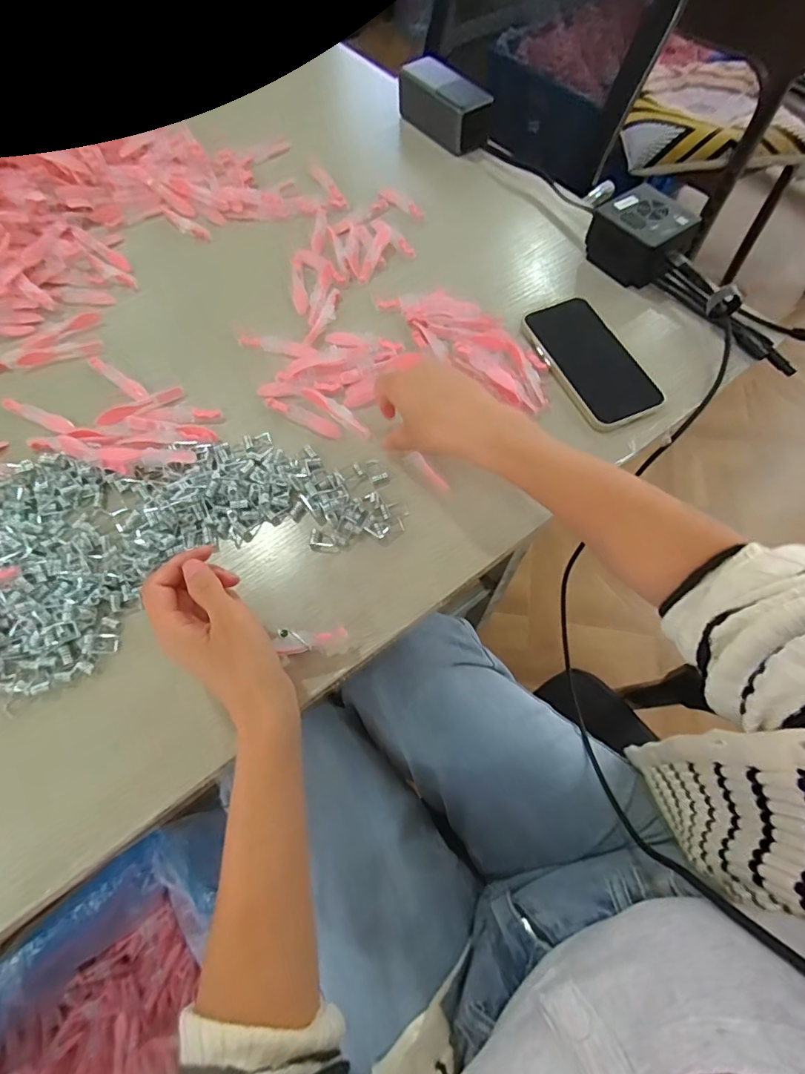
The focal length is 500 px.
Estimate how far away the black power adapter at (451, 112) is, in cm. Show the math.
Edge pixels: (398, 76), (488, 135)
Physical size across the view ~ 13.1 cm
Size in pixels = sqrt((488 - 398)**2 + (135 - 76)**2) = 108 px
Distance from the camera = focal length * physical size / size in pixels = 500 * 13.1 / 108 = 60.6 cm
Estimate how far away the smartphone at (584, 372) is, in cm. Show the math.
Edge pixels: (548, 306), (635, 421)
Physical size across the view ~ 13.1 cm
Size in pixels = sqrt((635 - 548)**2 + (421 - 306)**2) = 144 px
Distance from the camera = focal length * physical size / size in pixels = 500 * 13.1 / 144 = 45.5 cm
